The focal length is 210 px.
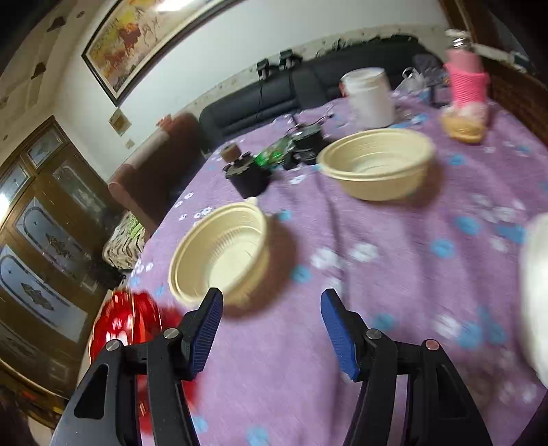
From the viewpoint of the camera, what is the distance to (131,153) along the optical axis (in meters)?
2.06

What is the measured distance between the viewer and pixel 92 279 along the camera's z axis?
214.9 cm

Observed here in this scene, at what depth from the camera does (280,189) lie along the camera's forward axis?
0.33 meters

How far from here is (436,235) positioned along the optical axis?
0.16m

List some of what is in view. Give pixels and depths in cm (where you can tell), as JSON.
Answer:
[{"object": "bagged snack", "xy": [462, 129]}, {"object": "white bowl", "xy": [534, 295]}, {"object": "white jar", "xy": [370, 98], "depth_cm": 27.9}, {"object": "pink bottle", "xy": [468, 82]}]

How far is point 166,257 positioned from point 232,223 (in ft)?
0.57

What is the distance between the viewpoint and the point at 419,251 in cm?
16.6

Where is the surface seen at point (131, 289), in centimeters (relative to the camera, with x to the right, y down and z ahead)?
(-28.7, 10.8, 35.7)

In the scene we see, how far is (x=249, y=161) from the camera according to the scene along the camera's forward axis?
0.34m

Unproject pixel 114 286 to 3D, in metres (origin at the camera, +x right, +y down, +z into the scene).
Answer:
(-2.093, 0.662, 2.200)

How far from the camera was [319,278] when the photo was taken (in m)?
0.20

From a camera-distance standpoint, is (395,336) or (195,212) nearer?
(395,336)

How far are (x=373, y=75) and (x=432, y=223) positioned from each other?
28.6cm

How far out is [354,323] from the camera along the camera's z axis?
8.5 centimetres

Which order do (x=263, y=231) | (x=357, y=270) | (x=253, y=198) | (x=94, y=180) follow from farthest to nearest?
(x=94, y=180) → (x=253, y=198) → (x=263, y=231) → (x=357, y=270)

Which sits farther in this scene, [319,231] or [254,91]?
[254,91]

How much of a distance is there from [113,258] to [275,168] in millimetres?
2443

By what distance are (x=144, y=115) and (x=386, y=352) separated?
245.5 cm
